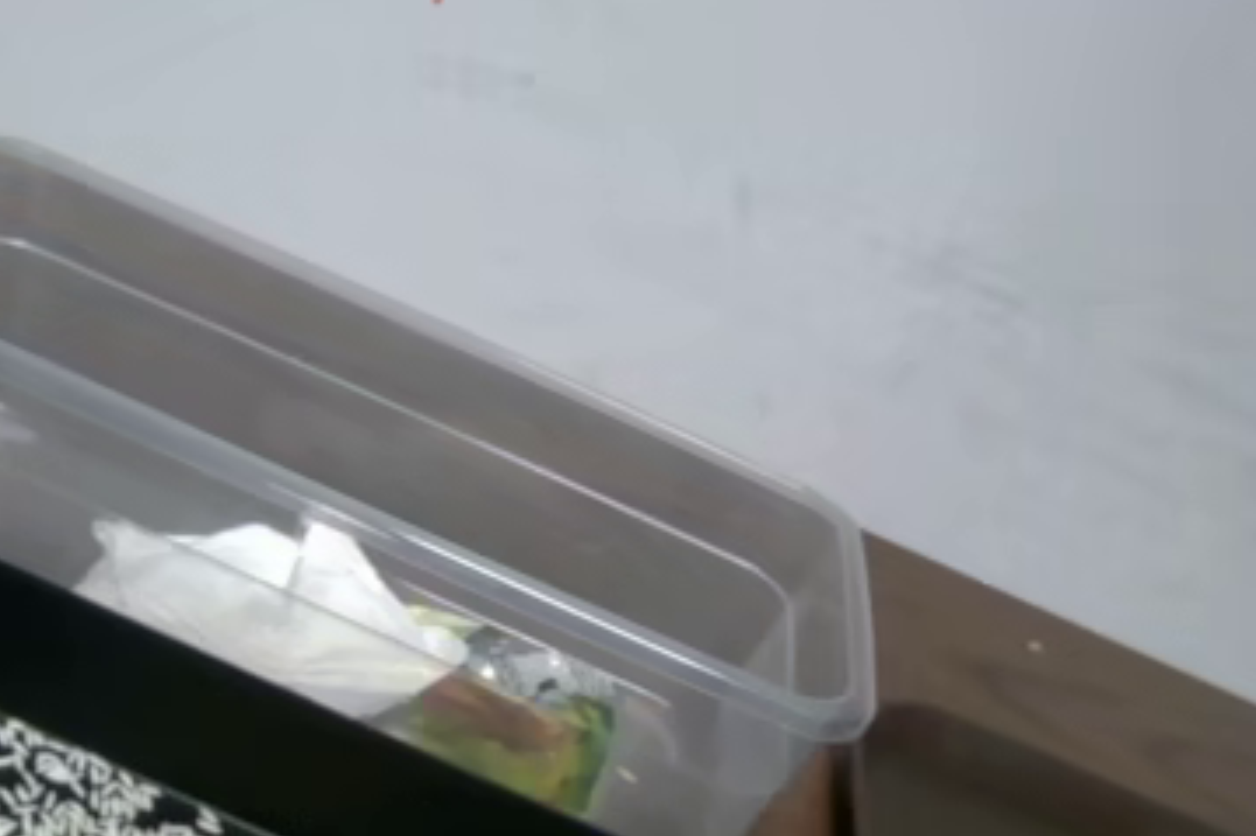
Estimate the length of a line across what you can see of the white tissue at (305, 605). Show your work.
Physical span ≈ 9.7 cm
Edges: (113, 518), (448, 670)
Apparent span = √((448 - 113)² + (670 - 518)²) = 368 px
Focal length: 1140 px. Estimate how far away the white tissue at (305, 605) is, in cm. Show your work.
Distance from the camera = focal length × physical span / apparent span = 1140 × 9.7 / 368 = 30.0 cm
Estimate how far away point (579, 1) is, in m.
0.54
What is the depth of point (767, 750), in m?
0.29
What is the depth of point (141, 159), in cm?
61.1
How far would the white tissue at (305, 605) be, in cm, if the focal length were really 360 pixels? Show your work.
Distance from the camera = focal length × physical span / apparent span = 360 × 9.7 / 368 = 9.5 cm
